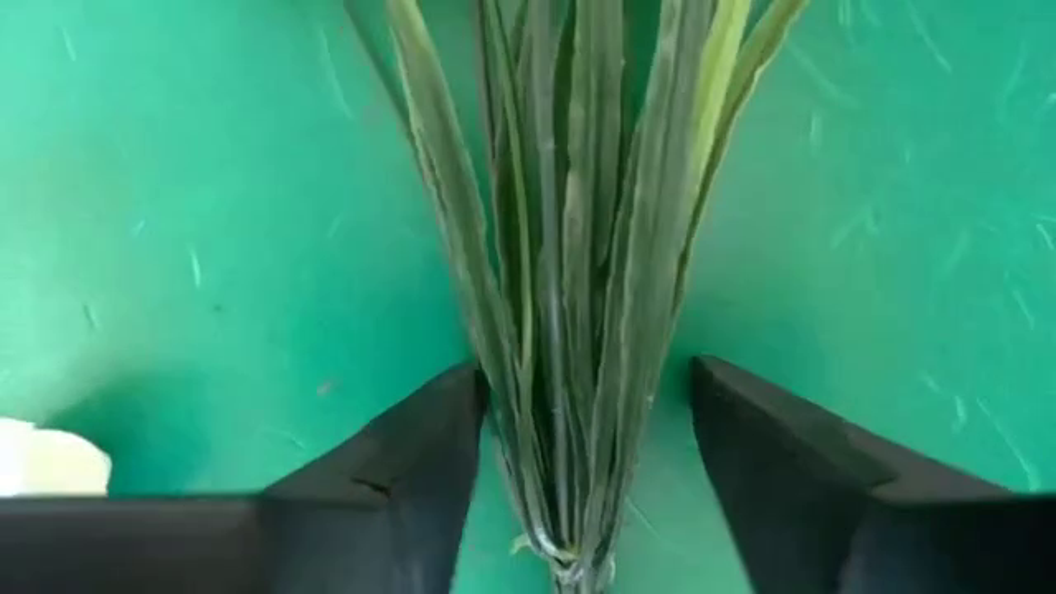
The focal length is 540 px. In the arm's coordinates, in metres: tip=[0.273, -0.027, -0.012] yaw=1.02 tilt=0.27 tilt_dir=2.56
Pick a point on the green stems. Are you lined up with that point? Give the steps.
Green stems: pixel (570, 297)
Where the gripper would land: (578, 384)
Error right in the image ~ -0.002 m
Error up in the image ~ 0.019 m
Image right, in the arm's axes = (cos(yaw), sin(yaw)) = (cos(1.02), sin(1.02)) = (0.523, 0.852)
Image up, in the arm's axes = (-sin(yaw), cos(yaw)) = (-0.852, 0.523)
Move = error right * image right + error up * image up = -0.002 * (0.523, 0.852) + 0.019 * (-0.852, 0.523) = (-0.017, 0.008) m
Target = tip + move = (0.273, -0.027) + (-0.017, 0.008) = (0.256, -0.019) m
Length of the move = sqrt((-0.017)**2 + 0.008**2) = 0.019 m
Lined up (within 0.02 m)? 0.019 < 0.02, so yes
